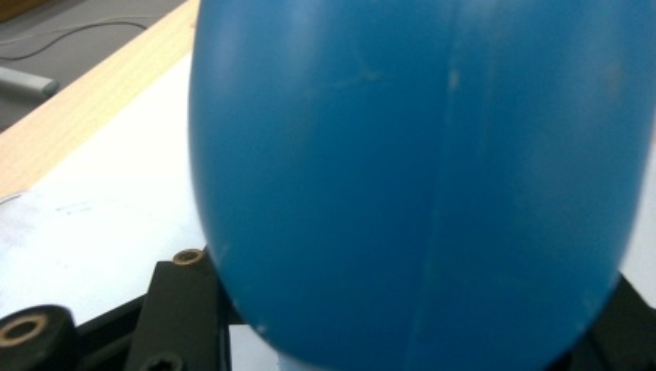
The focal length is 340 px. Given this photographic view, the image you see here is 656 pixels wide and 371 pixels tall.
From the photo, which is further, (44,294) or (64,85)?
(64,85)

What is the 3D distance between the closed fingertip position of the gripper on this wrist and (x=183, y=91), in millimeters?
226

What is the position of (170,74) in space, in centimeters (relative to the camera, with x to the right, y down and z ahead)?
(-13.7, -9.7, 29.1)

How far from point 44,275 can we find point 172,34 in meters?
0.282

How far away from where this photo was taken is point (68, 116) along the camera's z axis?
0.284 metres

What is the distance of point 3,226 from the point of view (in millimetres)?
201

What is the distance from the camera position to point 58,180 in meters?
0.221

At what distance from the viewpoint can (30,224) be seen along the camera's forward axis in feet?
0.662

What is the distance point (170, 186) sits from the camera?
0.723 ft

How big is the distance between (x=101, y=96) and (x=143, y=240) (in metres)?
0.180

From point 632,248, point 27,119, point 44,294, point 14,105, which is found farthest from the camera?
point 14,105

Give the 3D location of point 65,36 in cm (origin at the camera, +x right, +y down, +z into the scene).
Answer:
(-118.2, -67.4, 150.0)

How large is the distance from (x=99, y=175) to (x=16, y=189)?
0.069 metres

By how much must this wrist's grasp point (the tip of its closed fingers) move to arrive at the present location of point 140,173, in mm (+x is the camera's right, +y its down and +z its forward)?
(-137, -16, 113)

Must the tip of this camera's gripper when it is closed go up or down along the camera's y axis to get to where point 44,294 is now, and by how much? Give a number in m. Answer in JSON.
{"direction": "down", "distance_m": 0.050}

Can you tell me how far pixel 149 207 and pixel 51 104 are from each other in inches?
6.95

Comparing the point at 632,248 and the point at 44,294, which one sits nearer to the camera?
the point at 44,294

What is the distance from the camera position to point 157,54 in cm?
34.1

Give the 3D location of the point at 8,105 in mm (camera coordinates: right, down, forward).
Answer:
(-1195, -299, 1248)

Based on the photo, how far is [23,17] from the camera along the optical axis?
1582 mm

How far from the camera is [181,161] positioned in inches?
9.18

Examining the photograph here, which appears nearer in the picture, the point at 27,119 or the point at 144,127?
the point at 144,127

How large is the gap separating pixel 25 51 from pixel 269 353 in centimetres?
189.7

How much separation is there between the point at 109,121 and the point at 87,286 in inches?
6.28

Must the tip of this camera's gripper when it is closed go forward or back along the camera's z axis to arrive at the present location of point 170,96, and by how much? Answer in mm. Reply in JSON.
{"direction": "forward", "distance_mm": 161}

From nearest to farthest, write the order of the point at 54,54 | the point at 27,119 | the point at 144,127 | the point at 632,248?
the point at 632,248
the point at 144,127
the point at 27,119
the point at 54,54

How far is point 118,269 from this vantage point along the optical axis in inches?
7.34
